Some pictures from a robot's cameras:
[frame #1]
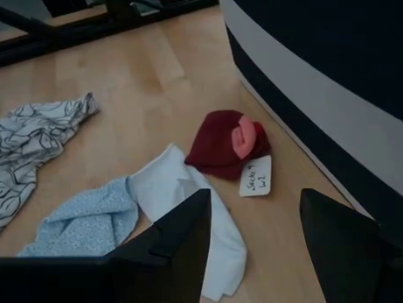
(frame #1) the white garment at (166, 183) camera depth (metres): 0.34
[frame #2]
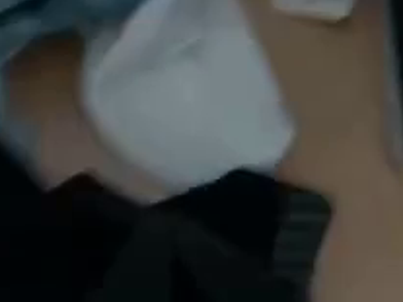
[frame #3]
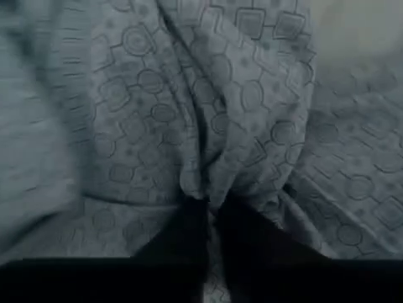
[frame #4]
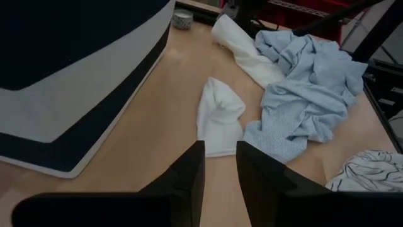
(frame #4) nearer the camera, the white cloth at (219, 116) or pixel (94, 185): pixel (94, 185)
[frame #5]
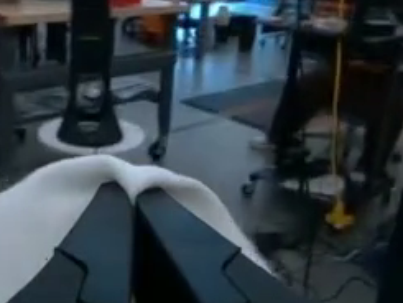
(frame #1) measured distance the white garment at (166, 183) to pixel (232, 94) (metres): 0.18
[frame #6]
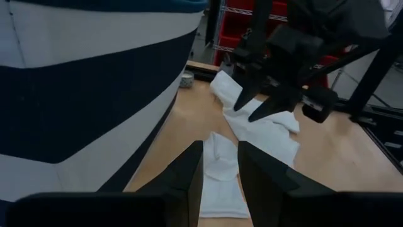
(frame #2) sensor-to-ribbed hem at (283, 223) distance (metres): 0.26
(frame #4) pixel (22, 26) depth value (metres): 0.11
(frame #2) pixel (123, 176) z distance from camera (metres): 0.28
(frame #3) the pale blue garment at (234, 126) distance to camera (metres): 0.09
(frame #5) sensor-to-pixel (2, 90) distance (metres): 2.33
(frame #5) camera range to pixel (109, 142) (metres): 1.76
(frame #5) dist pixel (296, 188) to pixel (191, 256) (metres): 2.82
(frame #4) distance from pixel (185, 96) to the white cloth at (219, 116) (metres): 0.08
